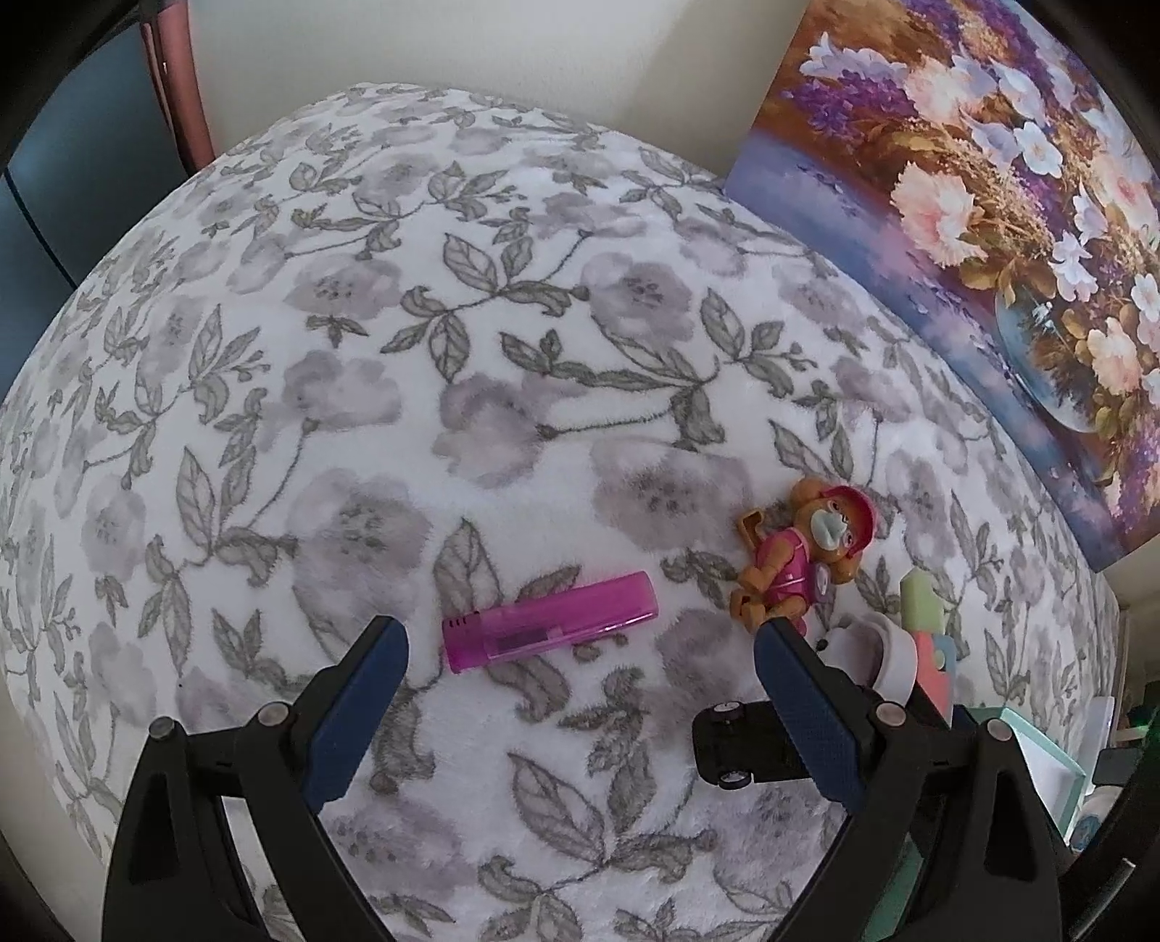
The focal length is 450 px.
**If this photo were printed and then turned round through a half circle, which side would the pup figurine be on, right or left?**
Left

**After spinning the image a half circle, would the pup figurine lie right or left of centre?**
Left

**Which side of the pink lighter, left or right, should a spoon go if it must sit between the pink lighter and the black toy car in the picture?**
Right

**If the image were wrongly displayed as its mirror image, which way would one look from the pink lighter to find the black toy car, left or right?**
Left

